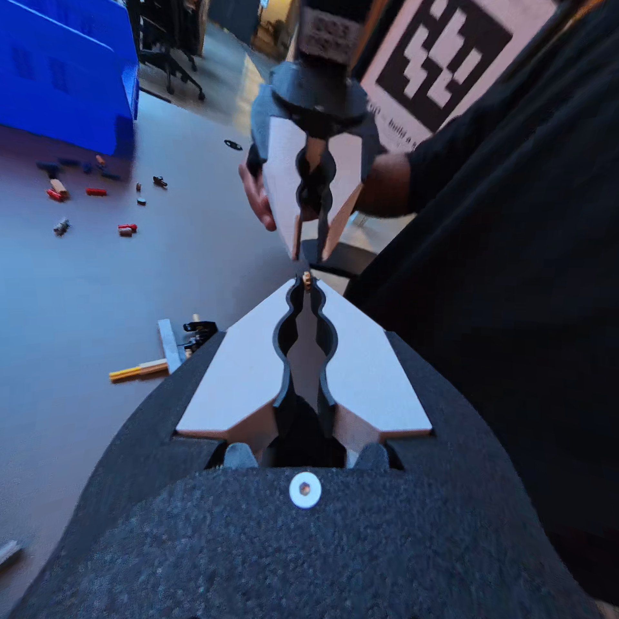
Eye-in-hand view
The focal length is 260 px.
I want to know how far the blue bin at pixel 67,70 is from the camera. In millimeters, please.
232 mm
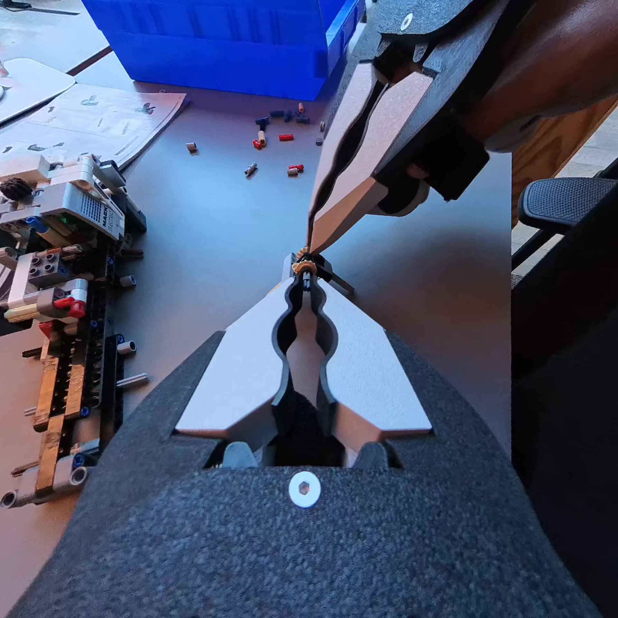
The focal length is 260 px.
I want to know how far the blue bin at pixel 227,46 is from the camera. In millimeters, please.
290 mm
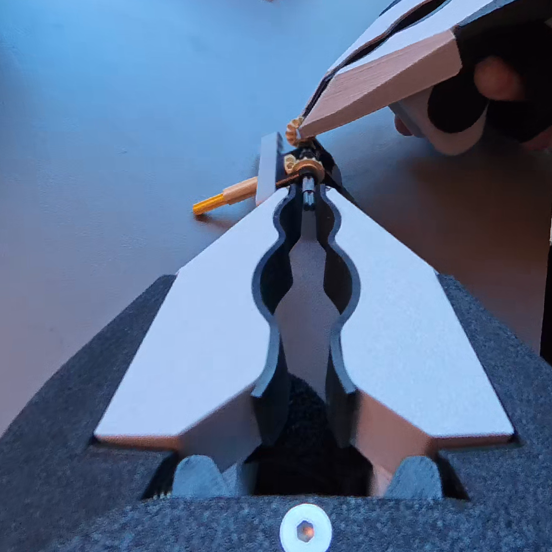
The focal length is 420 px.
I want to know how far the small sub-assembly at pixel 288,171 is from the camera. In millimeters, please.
158 mm
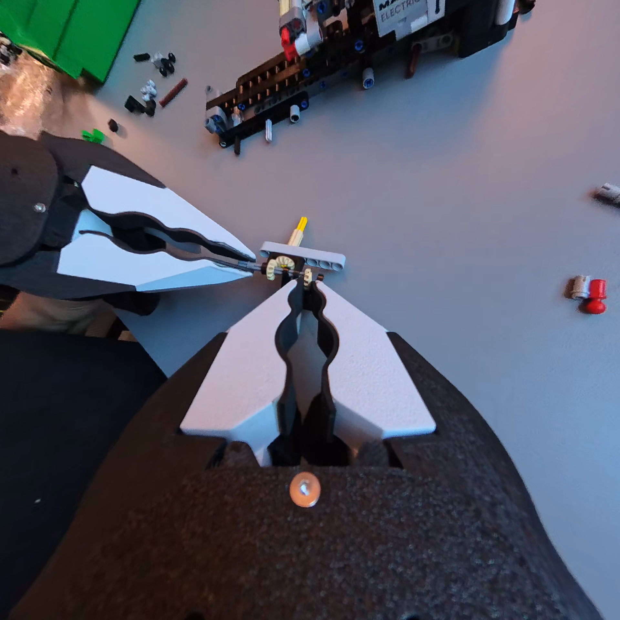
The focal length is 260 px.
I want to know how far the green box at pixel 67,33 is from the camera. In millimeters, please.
309 mm
